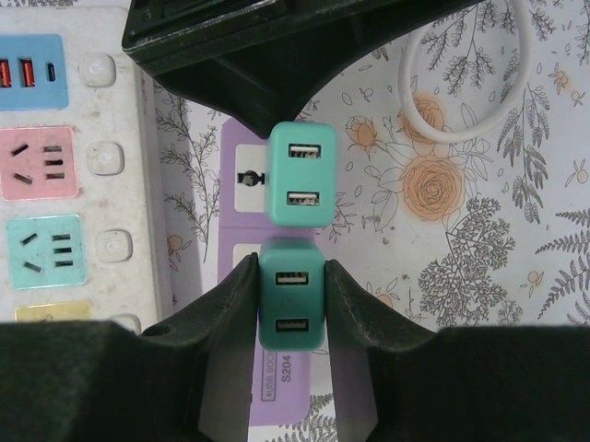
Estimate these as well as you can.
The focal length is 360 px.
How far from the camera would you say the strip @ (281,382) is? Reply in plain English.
I'd estimate 186 mm.

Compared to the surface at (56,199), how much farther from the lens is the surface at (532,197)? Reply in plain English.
Roughly 62 mm.

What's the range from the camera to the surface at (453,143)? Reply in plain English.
Close to 220 mm.

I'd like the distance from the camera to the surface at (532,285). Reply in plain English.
It's roughly 235 mm from the lens.

